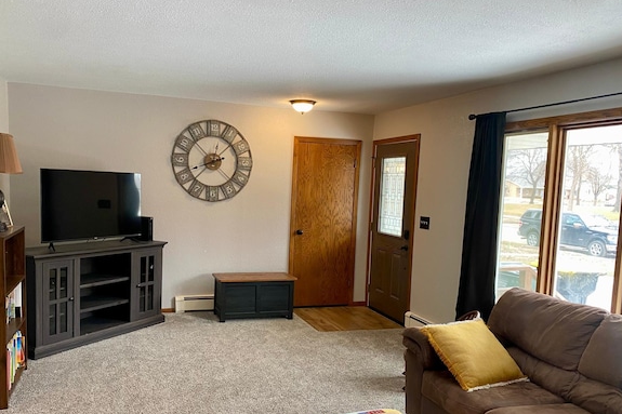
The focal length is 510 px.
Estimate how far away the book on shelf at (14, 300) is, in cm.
376.8
